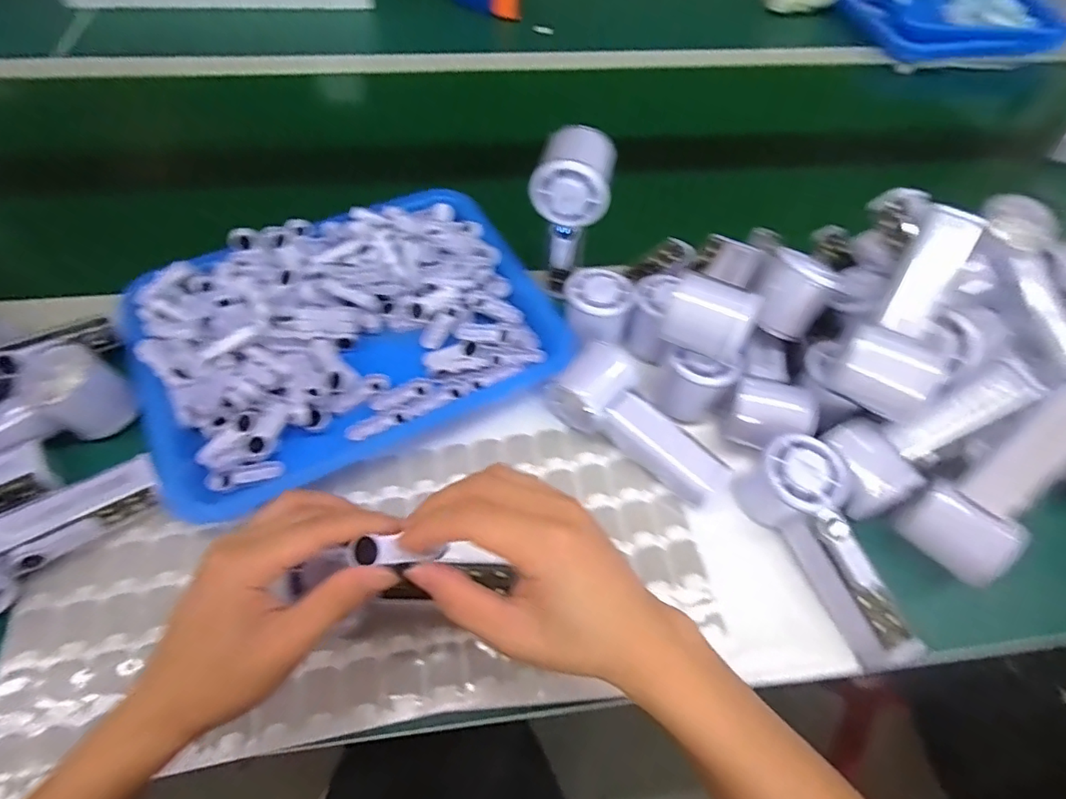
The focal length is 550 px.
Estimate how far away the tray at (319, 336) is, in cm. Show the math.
Endpoints: (145, 442), (530, 275)
Real size ≈ 37.0 cm
Size in the image = √((530 - 145)² + (442 - 275)²) = 420 px
Distance from the camera = focal length · real size / size in the image = 550 · 37.0 / 420 = 48.5 cm
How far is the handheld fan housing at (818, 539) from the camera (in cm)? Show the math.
Endpoints: (764, 449), (924, 656)
Real size ≈ 18.4 cm
Size in the image = √((924 - 764)² + (656 - 449)²) = 262 px
Distance from the camera = focal length · real size / size in the image = 550 · 18.4 / 262 = 38.6 cm
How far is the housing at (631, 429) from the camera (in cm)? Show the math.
Endpoints: (570, 363), (717, 492)
Real size ≈ 16.0 cm
Size in the image = √((717 - 570)² + (492 - 363)²) = 196 px
Distance from the camera = focal length · real size / size in the image = 550 · 16.0 / 196 = 44.9 cm
